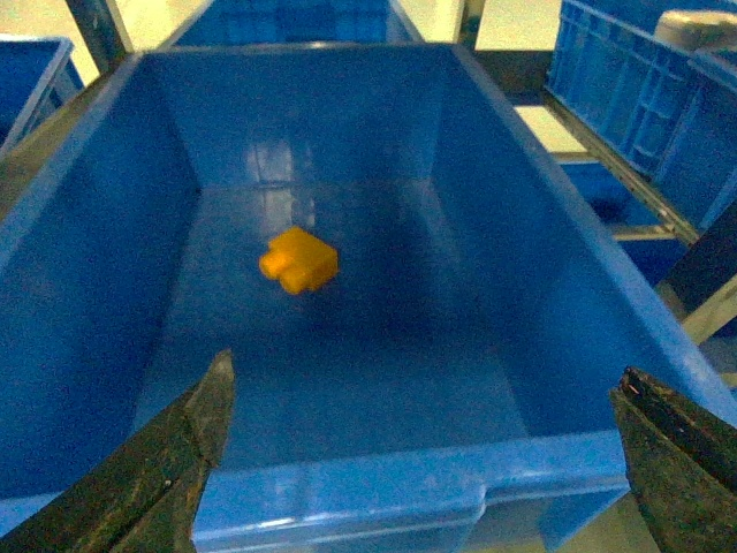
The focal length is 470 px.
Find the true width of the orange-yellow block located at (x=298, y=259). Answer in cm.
Approx. 7.1cm

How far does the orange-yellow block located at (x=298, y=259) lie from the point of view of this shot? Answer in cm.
Approx. 45.4cm

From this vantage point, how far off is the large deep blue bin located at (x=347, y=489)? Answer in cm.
Approx. 16.0cm

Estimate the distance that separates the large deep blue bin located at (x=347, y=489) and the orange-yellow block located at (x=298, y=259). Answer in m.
Approx. 0.316m

